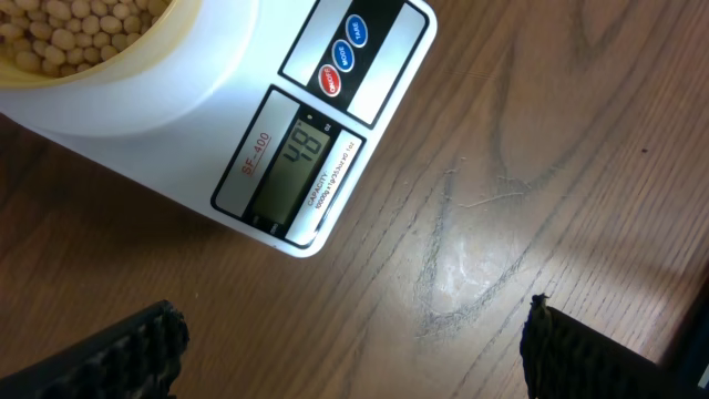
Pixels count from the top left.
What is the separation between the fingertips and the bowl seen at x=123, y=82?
11.7cm
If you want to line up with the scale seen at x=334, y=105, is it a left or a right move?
Left
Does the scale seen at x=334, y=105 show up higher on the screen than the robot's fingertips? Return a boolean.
True
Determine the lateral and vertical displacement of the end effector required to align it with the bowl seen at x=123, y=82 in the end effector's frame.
Left 8.3cm and up 5.4cm
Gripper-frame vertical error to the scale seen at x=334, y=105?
Up 3.4cm
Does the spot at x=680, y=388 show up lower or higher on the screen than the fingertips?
Lower
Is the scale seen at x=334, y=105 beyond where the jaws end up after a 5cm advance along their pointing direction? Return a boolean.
True
